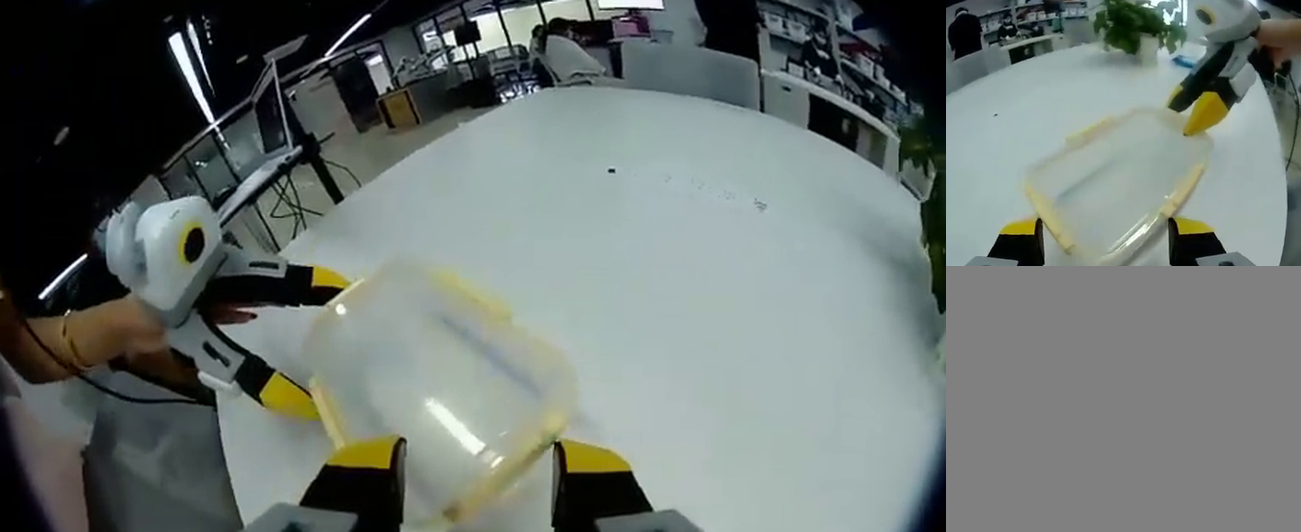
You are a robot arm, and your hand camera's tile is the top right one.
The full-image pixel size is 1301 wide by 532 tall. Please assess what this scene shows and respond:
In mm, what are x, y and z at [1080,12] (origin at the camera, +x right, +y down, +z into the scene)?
(-1203, -3751, 4305)

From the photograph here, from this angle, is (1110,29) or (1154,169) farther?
(1110,29)

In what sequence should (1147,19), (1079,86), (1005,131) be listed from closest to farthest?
(1005,131), (1079,86), (1147,19)

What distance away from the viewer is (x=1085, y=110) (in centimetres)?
34.4

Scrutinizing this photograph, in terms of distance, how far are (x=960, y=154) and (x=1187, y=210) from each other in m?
0.392

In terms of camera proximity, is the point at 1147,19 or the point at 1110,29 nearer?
the point at 1147,19

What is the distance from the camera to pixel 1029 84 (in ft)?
1.592

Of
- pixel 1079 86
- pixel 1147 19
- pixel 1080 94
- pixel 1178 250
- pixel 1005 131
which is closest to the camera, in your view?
pixel 1178 250

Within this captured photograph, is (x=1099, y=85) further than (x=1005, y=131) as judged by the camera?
Yes

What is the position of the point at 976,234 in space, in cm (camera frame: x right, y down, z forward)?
(-16.9, 12.0, 12.1)

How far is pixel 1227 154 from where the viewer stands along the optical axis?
250 mm

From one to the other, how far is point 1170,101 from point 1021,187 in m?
0.223

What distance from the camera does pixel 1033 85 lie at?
47.1 cm

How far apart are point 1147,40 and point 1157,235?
2.023ft

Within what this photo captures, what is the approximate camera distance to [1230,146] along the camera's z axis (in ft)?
0.873

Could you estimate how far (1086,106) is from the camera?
356 millimetres

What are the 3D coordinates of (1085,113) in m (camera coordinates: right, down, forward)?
(-0.076, -0.039, 0.335)

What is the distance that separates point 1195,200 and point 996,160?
29.5 centimetres

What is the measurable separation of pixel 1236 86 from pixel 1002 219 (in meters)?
0.288

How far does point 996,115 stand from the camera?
33.0 centimetres

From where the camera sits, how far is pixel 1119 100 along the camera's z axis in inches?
15.05

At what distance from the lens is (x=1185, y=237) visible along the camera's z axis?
7.7 cm

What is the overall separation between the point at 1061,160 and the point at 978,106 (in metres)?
0.390
